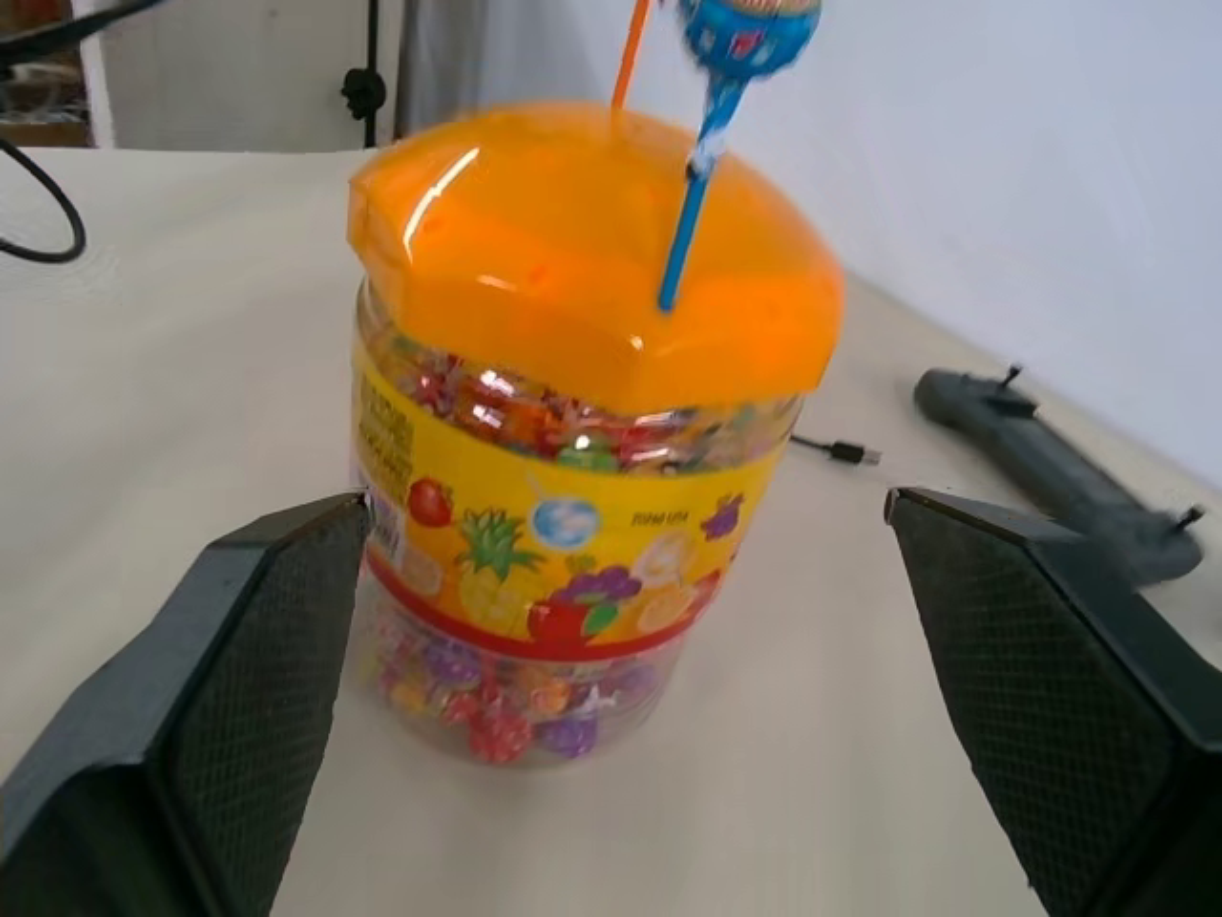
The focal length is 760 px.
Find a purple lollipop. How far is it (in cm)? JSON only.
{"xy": [566, 736], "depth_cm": 24.5}
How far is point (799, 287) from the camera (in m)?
0.17
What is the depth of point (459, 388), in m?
0.17
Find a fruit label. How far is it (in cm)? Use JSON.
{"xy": [531, 558], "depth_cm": 18.7}
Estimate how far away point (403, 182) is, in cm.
17.1
